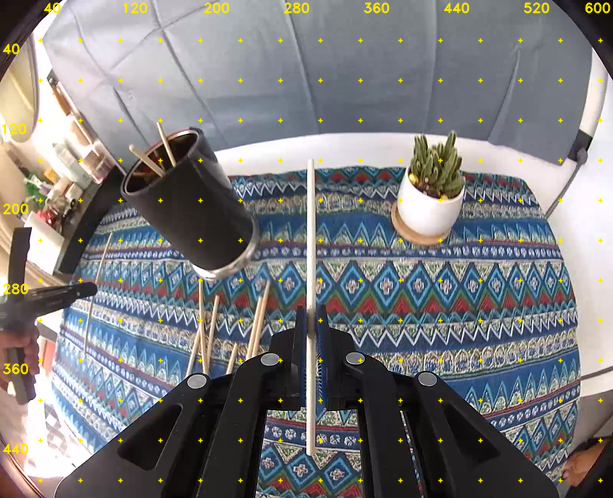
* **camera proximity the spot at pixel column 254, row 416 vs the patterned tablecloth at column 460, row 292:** The spot at pixel column 254, row 416.
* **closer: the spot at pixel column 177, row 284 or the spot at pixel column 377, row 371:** The spot at pixel column 377, row 371.
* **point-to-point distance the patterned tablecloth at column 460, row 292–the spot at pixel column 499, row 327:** 7 cm.
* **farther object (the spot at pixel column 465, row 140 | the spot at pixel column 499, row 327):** The spot at pixel column 465, row 140.
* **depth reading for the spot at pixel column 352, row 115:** 36 cm.
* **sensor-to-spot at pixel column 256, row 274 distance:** 29 cm.
